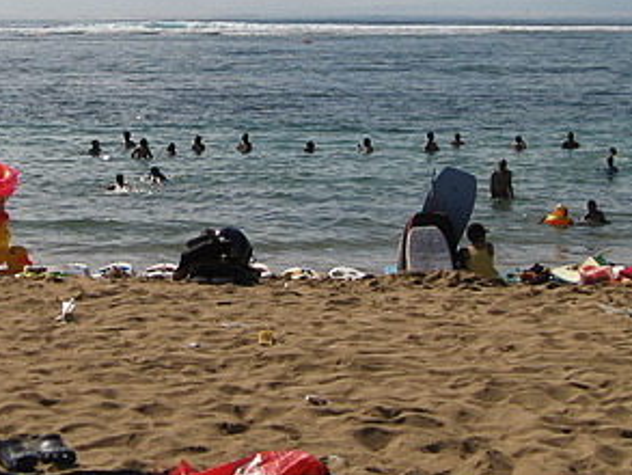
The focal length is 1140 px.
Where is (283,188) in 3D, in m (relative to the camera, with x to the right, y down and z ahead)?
(-0.73, -1.07, 25.15)

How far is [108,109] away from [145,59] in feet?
110

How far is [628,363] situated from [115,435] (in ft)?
13.2

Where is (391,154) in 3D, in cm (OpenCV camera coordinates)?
(197, -224, 3091)

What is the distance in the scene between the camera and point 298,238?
65.9ft

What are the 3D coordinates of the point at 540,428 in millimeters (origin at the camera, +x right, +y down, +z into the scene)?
(1374, 1178, 7506)

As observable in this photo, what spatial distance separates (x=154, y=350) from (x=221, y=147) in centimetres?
2299

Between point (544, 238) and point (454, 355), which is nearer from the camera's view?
point (454, 355)

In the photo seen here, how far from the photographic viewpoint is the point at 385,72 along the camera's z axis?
211 feet

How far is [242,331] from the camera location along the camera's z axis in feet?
32.8

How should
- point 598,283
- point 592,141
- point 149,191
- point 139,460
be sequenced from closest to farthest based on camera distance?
point 139,460, point 598,283, point 149,191, point 592,141

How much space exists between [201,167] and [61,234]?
8.43m

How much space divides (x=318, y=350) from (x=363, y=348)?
1.27 ft

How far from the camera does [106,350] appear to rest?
9.20 meters

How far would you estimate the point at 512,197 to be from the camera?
24381 mm

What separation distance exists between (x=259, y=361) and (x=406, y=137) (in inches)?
1039

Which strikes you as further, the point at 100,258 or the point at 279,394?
the point at 100,258

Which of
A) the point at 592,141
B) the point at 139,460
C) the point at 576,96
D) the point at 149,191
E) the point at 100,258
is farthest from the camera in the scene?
the point at 576,96

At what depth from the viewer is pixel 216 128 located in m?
37.3

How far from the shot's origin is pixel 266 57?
79000 mm

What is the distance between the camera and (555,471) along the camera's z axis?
22.5 ft

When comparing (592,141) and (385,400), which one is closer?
(385,400)

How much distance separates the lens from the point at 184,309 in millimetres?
10869
